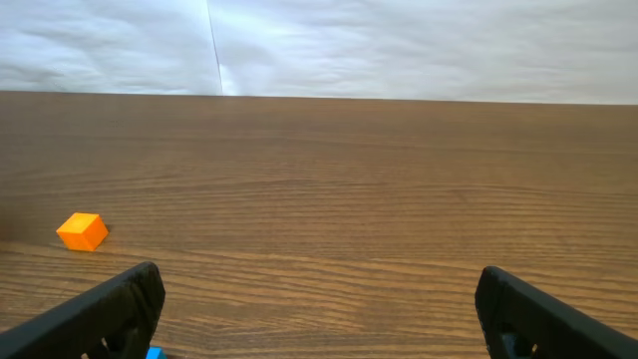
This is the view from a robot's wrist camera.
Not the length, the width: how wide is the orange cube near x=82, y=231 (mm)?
41 mm.
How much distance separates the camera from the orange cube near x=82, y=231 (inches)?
12.1 in.
